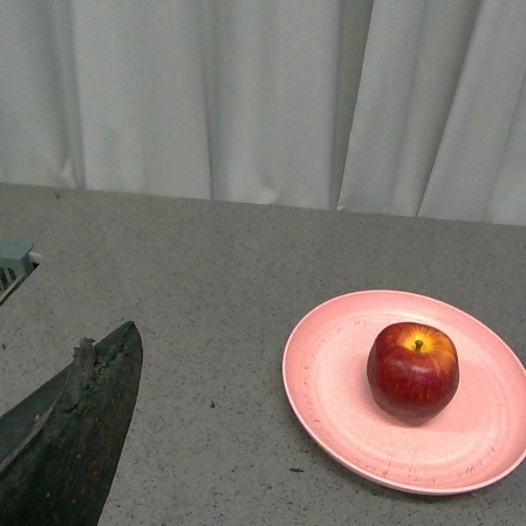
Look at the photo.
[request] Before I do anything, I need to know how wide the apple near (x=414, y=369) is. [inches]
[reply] 2.9
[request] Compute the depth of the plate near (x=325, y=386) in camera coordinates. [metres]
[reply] 0.435
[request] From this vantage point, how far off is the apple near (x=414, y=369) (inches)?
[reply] 14.7
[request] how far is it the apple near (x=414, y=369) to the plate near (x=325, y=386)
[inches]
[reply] 3.8
